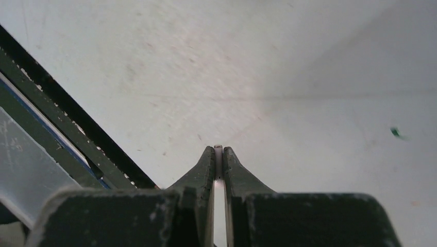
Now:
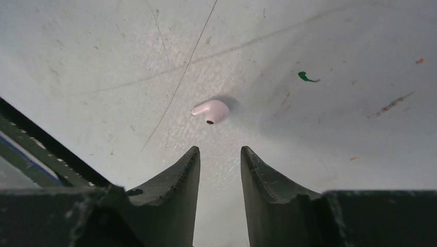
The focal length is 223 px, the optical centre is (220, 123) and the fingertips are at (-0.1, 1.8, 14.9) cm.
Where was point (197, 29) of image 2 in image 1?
[308, 72]
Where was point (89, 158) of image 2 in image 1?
[134, 153]
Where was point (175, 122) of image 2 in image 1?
[250, 142]
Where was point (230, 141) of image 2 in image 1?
[298, 167]
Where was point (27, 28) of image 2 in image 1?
[118, 25]
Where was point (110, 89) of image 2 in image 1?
[190, 99]
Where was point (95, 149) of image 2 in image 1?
[146, 146]
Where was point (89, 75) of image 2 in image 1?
[171, 82]
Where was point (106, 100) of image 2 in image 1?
[181, 107]
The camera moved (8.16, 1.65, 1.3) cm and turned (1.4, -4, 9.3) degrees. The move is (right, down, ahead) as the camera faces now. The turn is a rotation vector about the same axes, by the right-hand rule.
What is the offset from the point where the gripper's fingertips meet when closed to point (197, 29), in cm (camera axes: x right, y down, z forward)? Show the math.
Match in image 1: (308, 72)
Lens distortion: small
With the camera's turn undone = (308, 72) rotated by (-1.4, 4, -9.3) degrees = (317, 61)
Disparity in x = 317 − 197 = 120 px
Pixels from centre = 317 − 220 = 97 px
Depth = (focal length × move right − pixels from centre × move ahead) ÷ disparity = (223 × 8.16 − 97 × 1.3) ÷ 120 = (1819.68 − 126.1) ÷ 120 = 1693.58 ÷ 120 = 14.1 cm
Right of the camera = (x − centre x) × depth ÷ focal length = (197 − 220) × 14.1 ÷ 223 = -1.5 cm
Down from the camera = (y − centre y) × depth ÷ focal length = (29 − 123) × 14.1 ÷ 223 = -5.9 cm
From the fingertips = (right, down, depth) − fingertips = (-1.5, -5.9, 14.1) − (-0.1, 1.8, 14.9) = (-1.4, -7.7, -0.8) cm
Between the fingers? no
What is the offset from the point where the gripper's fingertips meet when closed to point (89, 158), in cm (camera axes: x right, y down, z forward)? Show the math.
Match in image 1: (134, 153)
Lens distortion: small
With the camera's turn undone = (134, 153) rotated by (-1.4, 4, -9.3) degrees = (157, 170)
Disparity in x = 157 − 89 = 68 px
Pixels from centre = 157 − 220 = -63 px
Depth = (focal length × move right − pixels from centre × move ahead) ÷ disparity = (223 × 8.16 − (-63) × 1.3) ÷ 68 = (1819.68 − (-81.9)) ÷ 68 = 1901.58 ÷ 68 = 28.0 cm
Right of the camera ≈ -16.7 cm
Down from the camera ≈ 4.4 cm
From the fingertips = (right, down, depth) − fingertips = (-16.7, 4.4, 28.0) − (-0.1, 1.8, 14.9) = (-16.6, 2.6, 13.1) cm
Between the fingers? no
